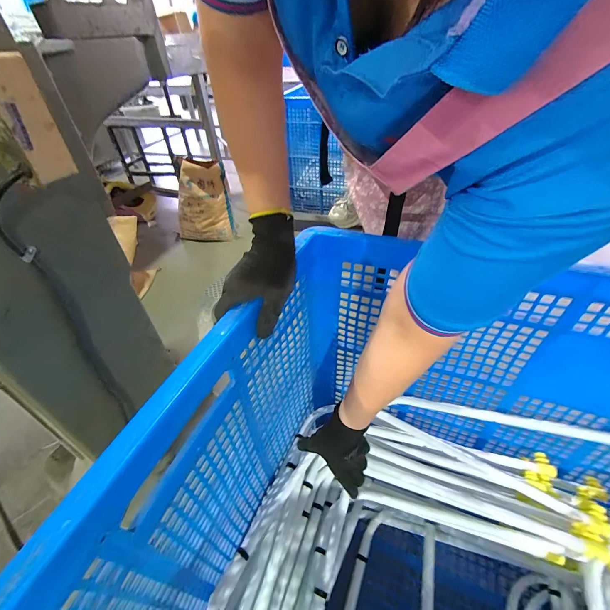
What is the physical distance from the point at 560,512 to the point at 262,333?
52.8cm

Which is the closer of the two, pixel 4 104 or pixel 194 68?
pixel 4 104

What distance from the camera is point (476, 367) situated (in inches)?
20.68

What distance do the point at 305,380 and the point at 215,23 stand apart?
523mm

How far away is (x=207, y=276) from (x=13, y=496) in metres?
1.435

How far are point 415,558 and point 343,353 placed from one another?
0.415 meters

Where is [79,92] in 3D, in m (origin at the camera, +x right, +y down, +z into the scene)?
(-0.308, -0.289, 0.421)

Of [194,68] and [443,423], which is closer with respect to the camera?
[443,423]

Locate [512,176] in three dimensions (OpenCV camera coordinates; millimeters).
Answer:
(110, -68, 167)

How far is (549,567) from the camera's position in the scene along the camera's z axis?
1.766 feet

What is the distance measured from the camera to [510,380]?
50.7 centimetres

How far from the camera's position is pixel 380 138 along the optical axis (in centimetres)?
24.0

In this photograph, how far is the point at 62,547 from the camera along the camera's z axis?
181 millimetres

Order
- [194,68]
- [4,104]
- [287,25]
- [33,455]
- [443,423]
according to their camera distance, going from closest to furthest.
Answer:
[287,25] → [4,104] → [443,423] → [33,455] → [194,68]

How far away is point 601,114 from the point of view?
133mm

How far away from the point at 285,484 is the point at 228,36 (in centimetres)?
60.0

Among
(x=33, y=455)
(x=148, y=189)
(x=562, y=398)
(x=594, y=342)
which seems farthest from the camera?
(x=148, y=189)

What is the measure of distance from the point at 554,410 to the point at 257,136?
610 millimetres

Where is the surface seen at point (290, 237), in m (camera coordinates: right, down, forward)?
(-0.018, -0.081, 0.372)

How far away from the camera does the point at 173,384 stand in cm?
26.5

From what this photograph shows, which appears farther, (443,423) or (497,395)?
(443,423)

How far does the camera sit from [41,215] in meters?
0.377

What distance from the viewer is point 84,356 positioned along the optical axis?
0.459 meters
